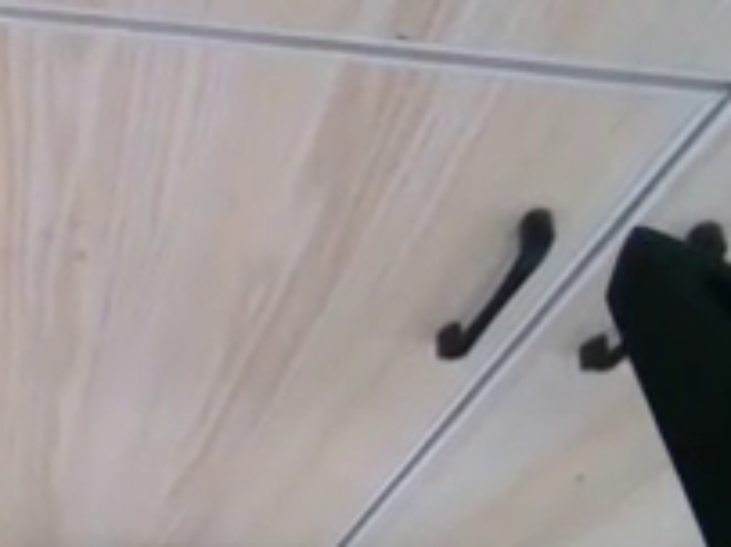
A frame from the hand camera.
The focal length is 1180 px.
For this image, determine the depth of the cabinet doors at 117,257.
57.3 cm
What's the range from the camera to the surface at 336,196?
53.3 cm
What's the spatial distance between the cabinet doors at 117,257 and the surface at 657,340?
46.2 cm
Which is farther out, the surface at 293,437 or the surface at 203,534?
the surface at 203,534
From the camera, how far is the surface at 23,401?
71.0 cm
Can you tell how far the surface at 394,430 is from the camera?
75.6 cm
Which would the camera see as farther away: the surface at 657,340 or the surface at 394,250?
the surface at 394,250
